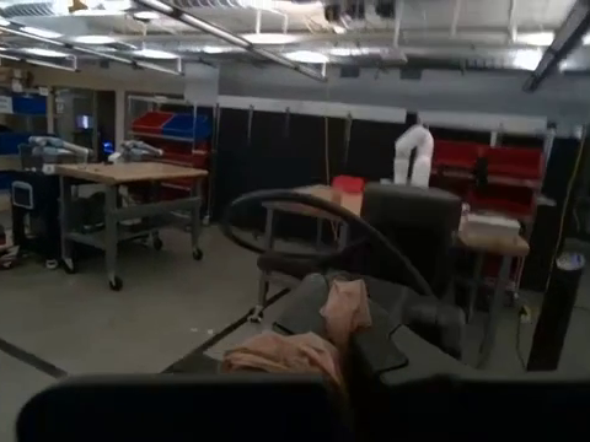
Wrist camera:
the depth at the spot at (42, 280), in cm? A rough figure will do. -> 333 cm
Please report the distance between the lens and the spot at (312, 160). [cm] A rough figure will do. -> 482 cm
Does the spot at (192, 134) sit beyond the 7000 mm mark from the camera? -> nope
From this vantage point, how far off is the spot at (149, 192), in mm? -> 3880 mm
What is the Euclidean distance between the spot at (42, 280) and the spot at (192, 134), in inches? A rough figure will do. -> 94 in
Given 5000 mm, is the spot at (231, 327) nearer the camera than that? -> yep
